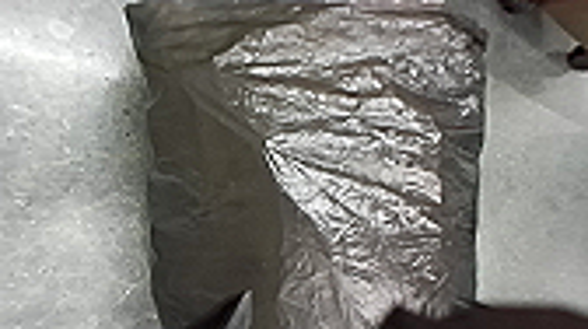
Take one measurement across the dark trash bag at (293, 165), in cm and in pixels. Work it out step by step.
Actual span ≈ 23.6 cm
Endpoints: (154, 167), (476, 163)
Span in the image = √((476 - 154)² + (167 - 163)²) = 322 px
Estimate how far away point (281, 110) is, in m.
0.190
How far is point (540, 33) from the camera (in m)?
0.892
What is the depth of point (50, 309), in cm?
28.0
